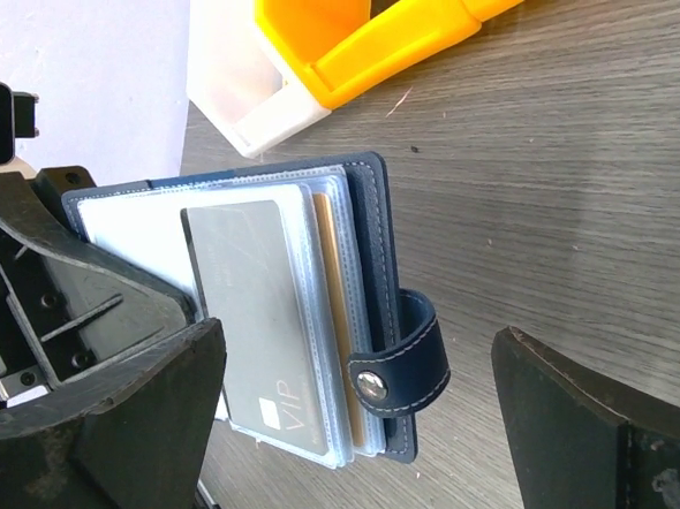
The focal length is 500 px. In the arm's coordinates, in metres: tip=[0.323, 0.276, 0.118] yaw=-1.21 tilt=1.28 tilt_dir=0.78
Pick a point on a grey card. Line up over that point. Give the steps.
Grey card: pixel (234, 233)
Where the gripper would land: (366, 334)
Offset right in the picture ≈ -0.030 m
Offset up in the picture ≈ 0.033 m
Picture right, in the arm's axes = (cos(yaw), sin(yaw)) = (cos(-1.21), sin(-1.21)) = (0.353, -0.936)
Picture up, in the arm's axes = (-sin(yaw), cos(yaw)) = (0.936, 0.353)
Move = offset right · picture right + offset up · picture up = -0.030 · (0.353, -0.936) + 0.033 · (0.936, 0.353) = (0.020, 0.040) m
New position = tip + move = (0.323, 0.276) + (0.020, 0.040) = (0.343, 0.316) m
Distance to move = √(0.020² + 0.040²) = 0.045 m
Lined up before the move (within 0.02 m)? 0.045 ≥ 0.02, so no
